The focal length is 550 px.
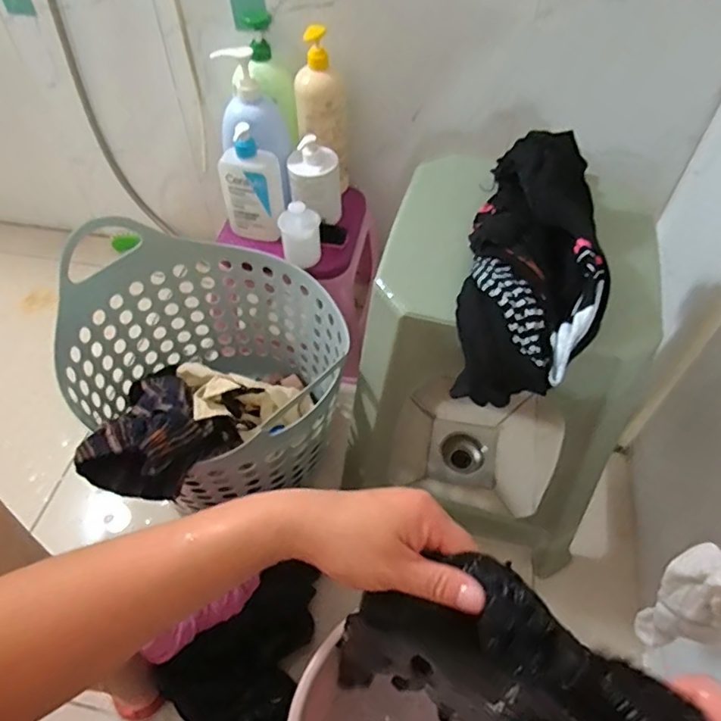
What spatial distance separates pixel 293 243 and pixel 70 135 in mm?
728

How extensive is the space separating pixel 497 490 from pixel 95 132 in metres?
1.11

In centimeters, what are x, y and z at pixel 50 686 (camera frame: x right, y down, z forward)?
(-17.0, 17.8, 30.3)

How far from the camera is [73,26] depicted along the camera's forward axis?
972 mm

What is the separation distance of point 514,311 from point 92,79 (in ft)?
3.33

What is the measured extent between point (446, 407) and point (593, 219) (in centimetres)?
56.4

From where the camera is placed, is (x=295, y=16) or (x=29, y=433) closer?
(x=295, y=16)

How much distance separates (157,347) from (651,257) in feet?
2.57

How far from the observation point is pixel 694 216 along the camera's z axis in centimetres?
90.3

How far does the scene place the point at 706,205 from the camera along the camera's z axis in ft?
2.86

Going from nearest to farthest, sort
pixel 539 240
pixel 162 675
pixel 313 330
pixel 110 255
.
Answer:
pixel 539 240 < pixel 162 675 < pixel 110 255 < pixel 313 330

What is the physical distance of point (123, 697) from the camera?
29.17 inches

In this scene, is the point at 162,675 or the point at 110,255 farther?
the point at 110,255

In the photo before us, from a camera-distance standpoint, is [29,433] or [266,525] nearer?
[266,525]

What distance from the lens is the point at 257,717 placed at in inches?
28.76

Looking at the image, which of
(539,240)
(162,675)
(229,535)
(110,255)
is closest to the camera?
(229,535)

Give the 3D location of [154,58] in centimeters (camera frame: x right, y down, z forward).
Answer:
(-37.5, -54.8, 100.7)

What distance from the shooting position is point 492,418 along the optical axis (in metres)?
1.08

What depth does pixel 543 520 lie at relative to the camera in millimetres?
766

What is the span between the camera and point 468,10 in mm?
831

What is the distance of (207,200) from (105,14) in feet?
1.35

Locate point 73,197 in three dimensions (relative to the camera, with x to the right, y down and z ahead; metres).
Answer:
(-0.766, -0.436, 1.482)

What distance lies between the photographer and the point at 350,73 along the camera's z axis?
36.49 inches
